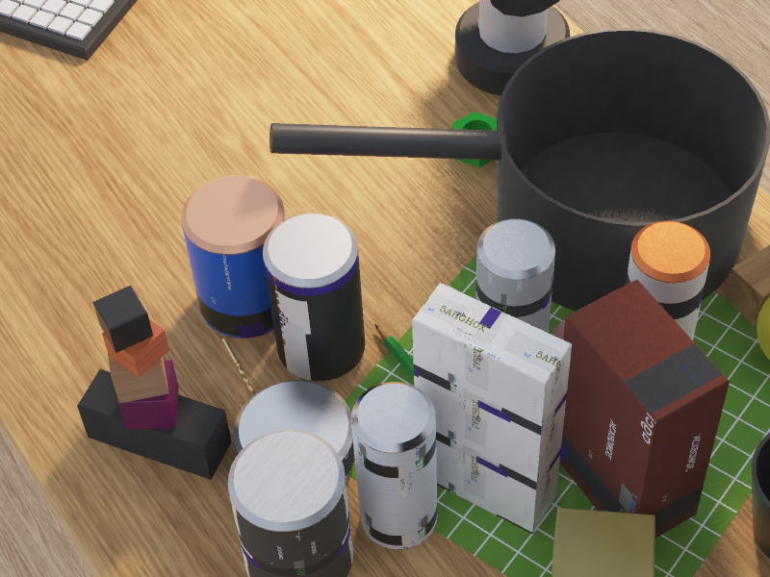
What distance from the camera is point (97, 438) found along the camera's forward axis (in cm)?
112.5

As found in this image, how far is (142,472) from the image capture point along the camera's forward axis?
1113 millimetres

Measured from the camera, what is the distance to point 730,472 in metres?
1.096

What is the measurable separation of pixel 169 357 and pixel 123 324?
18.3cm

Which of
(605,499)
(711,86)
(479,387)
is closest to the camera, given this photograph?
(479,387)

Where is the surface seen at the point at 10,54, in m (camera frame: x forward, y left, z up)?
(1.380, 0.332, 0.207)

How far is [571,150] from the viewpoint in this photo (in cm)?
128.2

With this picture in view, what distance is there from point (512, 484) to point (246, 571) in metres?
0.189

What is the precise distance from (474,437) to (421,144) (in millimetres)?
233

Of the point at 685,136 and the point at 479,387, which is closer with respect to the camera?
the point at 479,387

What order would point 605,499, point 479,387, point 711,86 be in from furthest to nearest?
point 711,86
point 605,499
point 479,387

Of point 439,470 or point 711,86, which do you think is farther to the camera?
point 711,86

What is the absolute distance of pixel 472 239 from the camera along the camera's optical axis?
123.3cm

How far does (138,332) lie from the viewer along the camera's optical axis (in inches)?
39.61

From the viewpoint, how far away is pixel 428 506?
1.036m

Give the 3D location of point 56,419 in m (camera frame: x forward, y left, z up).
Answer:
(1.143, 0.241, -0.096)

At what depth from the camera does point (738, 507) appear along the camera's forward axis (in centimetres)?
107.9

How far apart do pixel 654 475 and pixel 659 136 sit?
38.8 centimetres

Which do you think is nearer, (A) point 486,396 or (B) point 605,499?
(A) point 486,396

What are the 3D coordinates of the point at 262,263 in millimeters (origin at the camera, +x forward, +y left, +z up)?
(1115, 88, 18)

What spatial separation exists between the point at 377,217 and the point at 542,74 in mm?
173

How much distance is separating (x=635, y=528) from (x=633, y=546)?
1.3 cm

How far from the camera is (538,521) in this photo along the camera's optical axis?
107.1 cm
